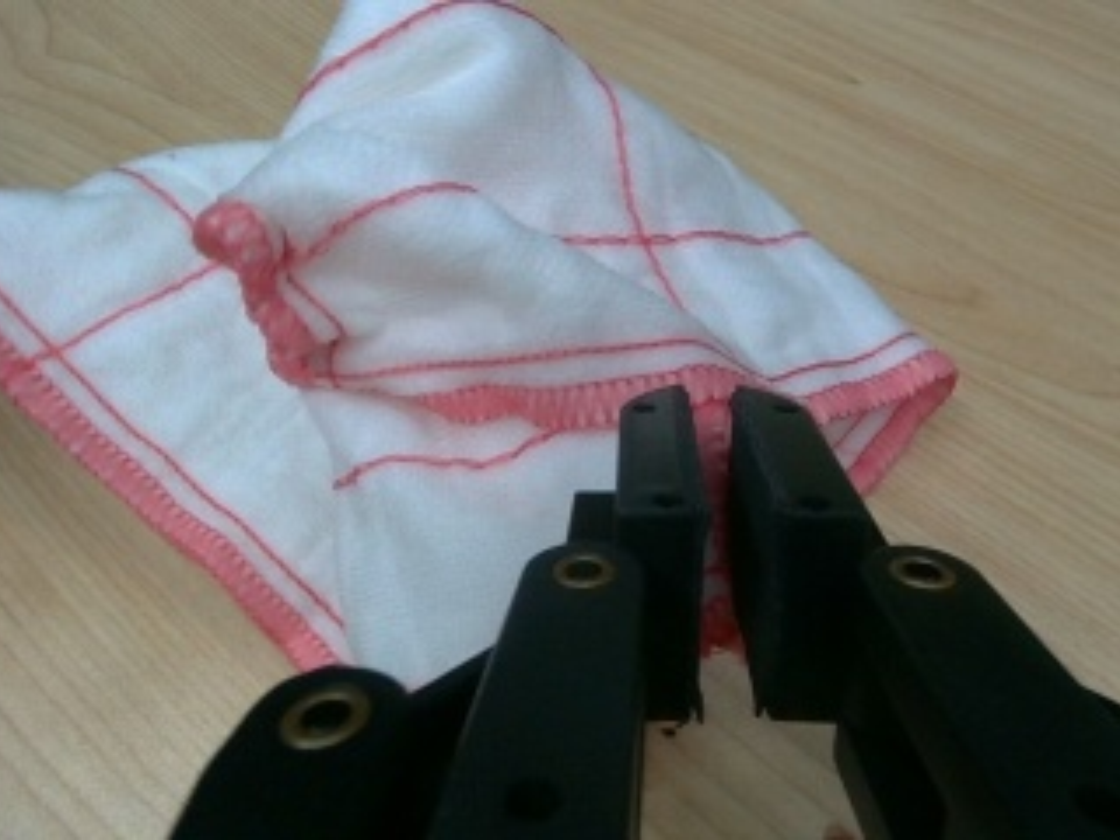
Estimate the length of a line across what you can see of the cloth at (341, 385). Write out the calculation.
Actual size ≈ 12.9 cm
Opposite edges: (189, 554), (614, 84)
Size in the image = sqrt((614 - 189)^2 + (554 - 84)^2) = 634 px
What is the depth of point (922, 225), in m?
0.212
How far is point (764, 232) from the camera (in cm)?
18.1
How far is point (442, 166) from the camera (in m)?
0.140
